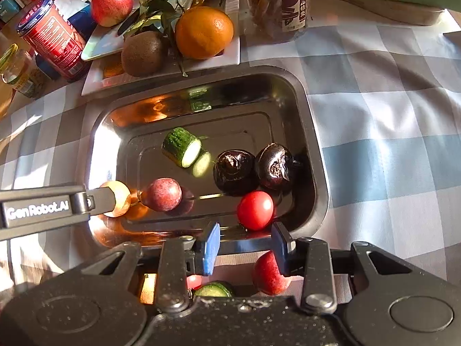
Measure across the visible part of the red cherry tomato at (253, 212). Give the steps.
Real size ≈ 3.5 cm
Endpoints: (242, 225), (270, 196)
Size in pixels = √((270 - 242)² + (225 - 196)²) = 40 px
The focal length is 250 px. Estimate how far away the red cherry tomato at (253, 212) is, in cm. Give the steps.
Depth = focal length × real size / size in pixels = 250 × 3.5 / 40 = 21.9 cm
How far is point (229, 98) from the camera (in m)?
0.278
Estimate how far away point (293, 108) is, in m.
0.244
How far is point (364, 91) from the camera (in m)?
0.269
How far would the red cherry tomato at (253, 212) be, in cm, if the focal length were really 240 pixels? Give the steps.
Depth = focal length × real size / size in pixels = 240 × 3.5 / 40 = 21.0 cm
